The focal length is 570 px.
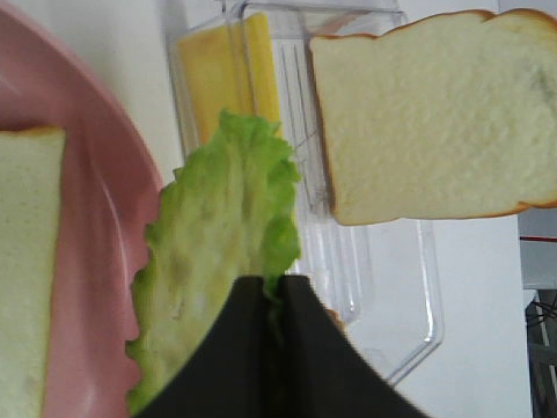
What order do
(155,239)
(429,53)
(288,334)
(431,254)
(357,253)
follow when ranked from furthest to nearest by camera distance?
(357,253) > (431,254) > (429,53) > (155,239) > (288,334)

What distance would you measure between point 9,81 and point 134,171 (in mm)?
50

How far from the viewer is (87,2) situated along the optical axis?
8.53 inches

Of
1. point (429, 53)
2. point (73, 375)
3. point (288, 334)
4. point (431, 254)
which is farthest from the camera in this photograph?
point (431, 254)

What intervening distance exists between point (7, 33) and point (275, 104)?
8.8cm

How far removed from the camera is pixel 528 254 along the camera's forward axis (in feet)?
5.774

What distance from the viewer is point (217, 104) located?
238 mm

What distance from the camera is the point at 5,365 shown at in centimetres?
16.9

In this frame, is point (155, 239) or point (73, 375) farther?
point (73, 375)

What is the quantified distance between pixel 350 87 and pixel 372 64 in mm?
17

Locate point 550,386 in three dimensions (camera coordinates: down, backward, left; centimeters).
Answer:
(82.1, -278.7, -126.9)

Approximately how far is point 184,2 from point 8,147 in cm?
11.7

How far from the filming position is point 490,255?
53.0cm

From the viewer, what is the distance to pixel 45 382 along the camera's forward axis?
180mm

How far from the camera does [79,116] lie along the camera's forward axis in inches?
7.59

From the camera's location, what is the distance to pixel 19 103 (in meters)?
0.187

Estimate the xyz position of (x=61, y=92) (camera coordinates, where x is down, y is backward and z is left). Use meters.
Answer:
(-0.039, -0.187, 0.072)

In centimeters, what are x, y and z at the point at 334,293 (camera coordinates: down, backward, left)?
(4.9, -34.2, -3.3)

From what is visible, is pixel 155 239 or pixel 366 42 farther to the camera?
pixel 366 42

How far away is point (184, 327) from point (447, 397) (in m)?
0.369

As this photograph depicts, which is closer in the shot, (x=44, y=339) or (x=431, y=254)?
(x=44, y=339)

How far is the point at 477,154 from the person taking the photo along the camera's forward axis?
0.920 feet

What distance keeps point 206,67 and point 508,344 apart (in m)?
0.450
